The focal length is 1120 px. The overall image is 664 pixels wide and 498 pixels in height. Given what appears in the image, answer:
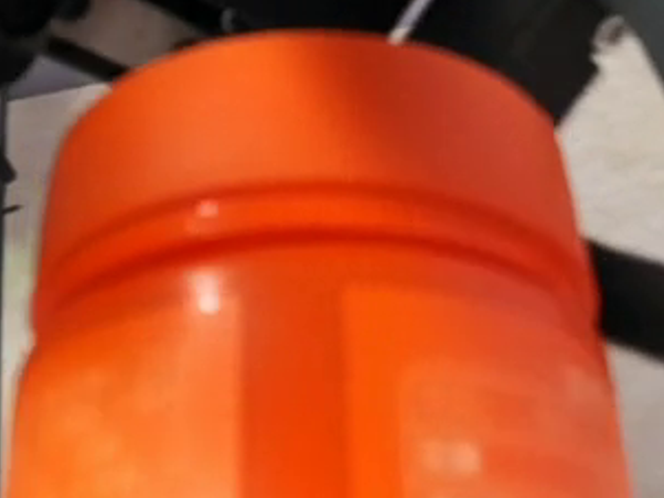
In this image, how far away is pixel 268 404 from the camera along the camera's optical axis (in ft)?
0.23

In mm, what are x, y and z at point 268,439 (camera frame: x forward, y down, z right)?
(68, 12, -4)

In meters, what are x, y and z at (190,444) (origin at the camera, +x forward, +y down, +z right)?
(0.069, 0.012, -0.009)

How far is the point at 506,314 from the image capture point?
3.04 inches

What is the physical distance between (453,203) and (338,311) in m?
0.01

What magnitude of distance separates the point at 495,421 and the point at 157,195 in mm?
28

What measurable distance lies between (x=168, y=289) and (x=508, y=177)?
0.089ft

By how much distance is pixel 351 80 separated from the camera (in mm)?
83

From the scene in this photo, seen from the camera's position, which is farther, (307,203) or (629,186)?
(629,186)

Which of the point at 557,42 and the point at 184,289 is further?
the point at 557,42

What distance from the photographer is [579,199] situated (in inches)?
20.43

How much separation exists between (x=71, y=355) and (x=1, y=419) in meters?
0.37

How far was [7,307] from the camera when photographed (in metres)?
0.49

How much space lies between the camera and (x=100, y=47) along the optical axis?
0.457 ft

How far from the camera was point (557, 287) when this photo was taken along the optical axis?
0.08 metres

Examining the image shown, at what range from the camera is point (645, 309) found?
12.3 centimetres

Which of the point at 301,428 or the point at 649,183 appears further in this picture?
the point at 649,183

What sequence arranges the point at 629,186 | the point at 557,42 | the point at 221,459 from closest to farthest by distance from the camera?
the point at 221,459
the point at 557,42
the point at 629,186

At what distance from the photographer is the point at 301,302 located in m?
0.07

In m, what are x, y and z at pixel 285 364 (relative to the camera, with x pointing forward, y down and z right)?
(0.071, 0.007, -0.003)

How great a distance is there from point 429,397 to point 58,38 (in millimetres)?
92

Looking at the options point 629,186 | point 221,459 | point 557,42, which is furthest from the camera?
point 629,186
